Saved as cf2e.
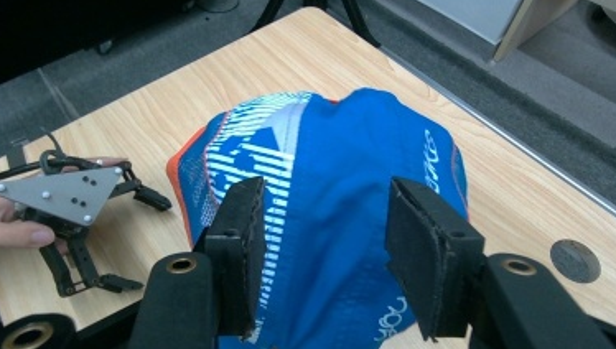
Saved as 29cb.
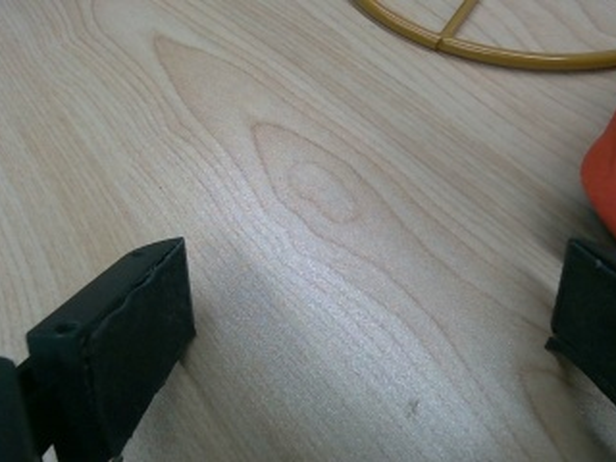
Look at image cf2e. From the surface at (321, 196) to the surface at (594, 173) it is 1393 millimeters.
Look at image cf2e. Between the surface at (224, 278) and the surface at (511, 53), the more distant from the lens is the surface at (511, 53).
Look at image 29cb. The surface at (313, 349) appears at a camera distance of 97 millimeters.
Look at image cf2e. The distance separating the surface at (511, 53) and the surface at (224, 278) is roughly 1745 millimeters.
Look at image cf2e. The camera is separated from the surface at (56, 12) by 1231 millimeters.
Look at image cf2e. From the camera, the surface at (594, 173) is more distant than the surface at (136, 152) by 720 millimeters.
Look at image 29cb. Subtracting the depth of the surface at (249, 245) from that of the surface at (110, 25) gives 46 millimeters.
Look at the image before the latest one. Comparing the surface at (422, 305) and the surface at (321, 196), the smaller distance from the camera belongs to the surface at (422, 305).
